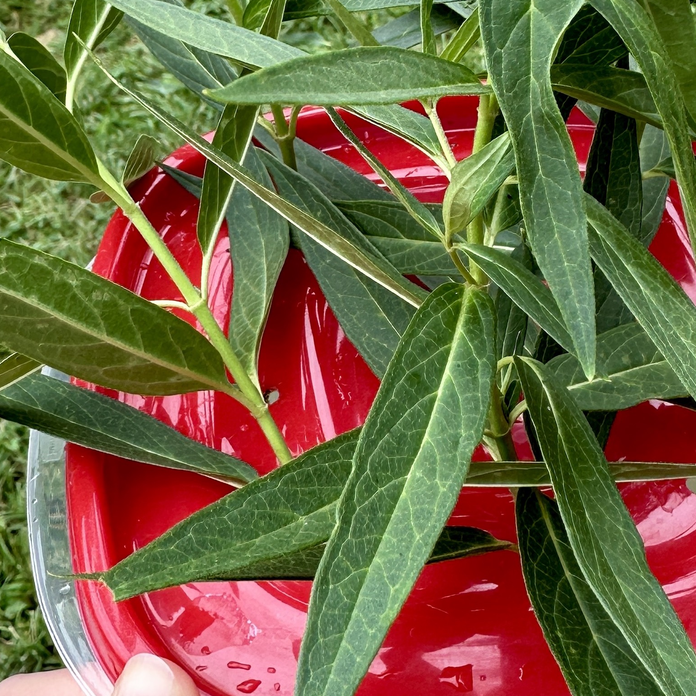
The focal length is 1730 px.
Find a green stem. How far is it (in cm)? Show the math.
Location: (203, 316)
Endpoints: (103, 164), (290, 457)
Span in the image = sqrt((290 - 103)^2 + (457 - 164)^2) = 348 px
Physical span ≈ 5.8 cm
Depth = focal length * physical span / span in the image = 1730 * 5.8 / 348 = 28.8 cm
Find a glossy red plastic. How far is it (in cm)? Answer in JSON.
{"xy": [482, 608], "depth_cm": 29.7}
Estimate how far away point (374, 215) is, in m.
0.31
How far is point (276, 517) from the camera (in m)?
0.25
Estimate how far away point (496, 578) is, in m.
0.30
